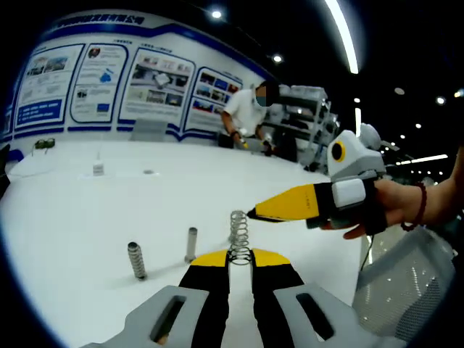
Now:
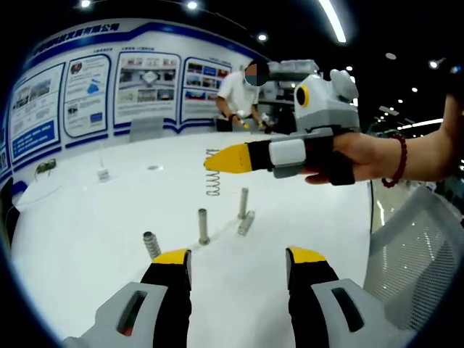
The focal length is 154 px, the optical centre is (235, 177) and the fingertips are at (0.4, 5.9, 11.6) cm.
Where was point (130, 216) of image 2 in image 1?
[118, 219]
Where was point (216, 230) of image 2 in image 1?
[203, 250]
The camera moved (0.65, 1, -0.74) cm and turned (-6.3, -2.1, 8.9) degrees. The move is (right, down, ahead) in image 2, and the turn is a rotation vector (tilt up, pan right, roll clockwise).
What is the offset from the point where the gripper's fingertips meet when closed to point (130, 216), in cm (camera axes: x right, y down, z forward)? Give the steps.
Match in image 1: (118, 219)
Lens distortion: too large to triangulate
Depth by eye ~ 23.6 cm
Right of the camera ~ -19.9 cm
Down from the camera ~ 7.3 cm
Offset = (right, down, depth) - fingertips = (-19.9, 7.3, 23.6) - (0.4, 5.9, 11.6) = (-20.3, 1.4, 12.0) cm
Between the fingers? no
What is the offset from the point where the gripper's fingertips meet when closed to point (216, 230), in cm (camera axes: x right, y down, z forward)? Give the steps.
Match in image 1: (203, 250)
Lens distortion: small
Without the rotation = (203, 250) rotated by (6.3, 2.1, -8.9) degrees = (220, 233)
Parallax in x = 220 - 216 = 4 px, too small to triangulate
Depth by eye ~ 24.0 cm
Right of the camera ~ -3.2 cm
Down from the camera ~ 8.6 cm
Offset = (right, down, depth) - fingertips = (-3.2, 8.6, 24.0) - (0.4, 5.9, 11.6) = (-3.6, 2.7, 12.4) cm
Between the fingers? no
